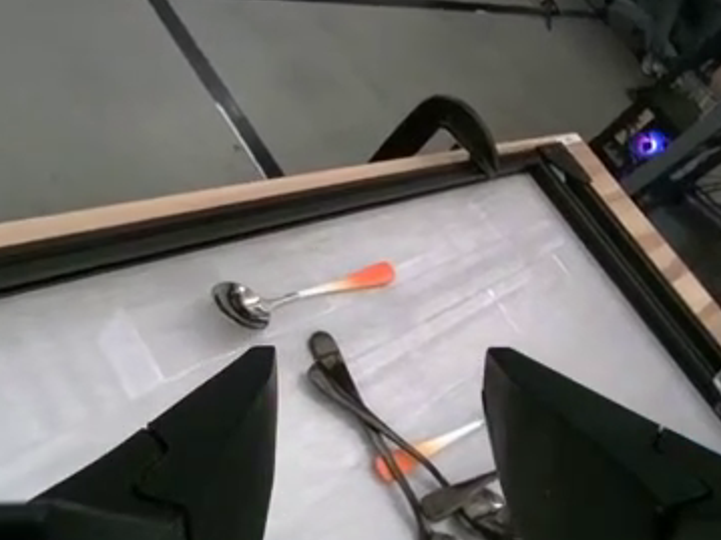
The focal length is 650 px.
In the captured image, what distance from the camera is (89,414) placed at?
31.5 centimetres

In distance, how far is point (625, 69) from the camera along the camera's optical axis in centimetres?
405.2

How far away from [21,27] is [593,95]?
283.8 cm

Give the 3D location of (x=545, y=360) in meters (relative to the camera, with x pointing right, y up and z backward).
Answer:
(0.152, -0.075, -0.550)

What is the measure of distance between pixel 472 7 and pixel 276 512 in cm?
336.4

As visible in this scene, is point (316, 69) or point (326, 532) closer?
point (326, 532)

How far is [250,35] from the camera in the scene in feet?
6.93

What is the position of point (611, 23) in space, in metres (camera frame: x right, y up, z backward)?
(1.664, 1.646, -4.400)

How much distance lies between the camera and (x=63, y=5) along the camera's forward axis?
1.71 metres

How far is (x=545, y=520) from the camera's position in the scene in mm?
85

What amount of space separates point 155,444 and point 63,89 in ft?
5.59

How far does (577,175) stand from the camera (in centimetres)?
76.0

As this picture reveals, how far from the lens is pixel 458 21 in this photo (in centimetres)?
310.5

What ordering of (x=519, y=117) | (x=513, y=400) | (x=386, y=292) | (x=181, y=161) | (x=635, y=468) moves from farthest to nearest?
(x=519, y=117)
(x=181, y=161)
(x=386, y=292)
(x=513, y=400)
(x=635, y=468)

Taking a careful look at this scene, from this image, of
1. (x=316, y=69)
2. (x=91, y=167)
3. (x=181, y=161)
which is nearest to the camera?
(x=91, y=167)

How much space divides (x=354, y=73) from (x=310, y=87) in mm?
268

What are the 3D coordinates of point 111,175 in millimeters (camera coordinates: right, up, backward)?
(-584, 221, -1486)

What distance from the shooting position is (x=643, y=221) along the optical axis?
2.693ft

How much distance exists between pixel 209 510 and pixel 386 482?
0.34 meters

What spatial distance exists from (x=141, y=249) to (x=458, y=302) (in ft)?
0.85

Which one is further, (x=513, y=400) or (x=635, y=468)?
(x=513, y=400)

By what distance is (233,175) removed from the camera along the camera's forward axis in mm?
1708
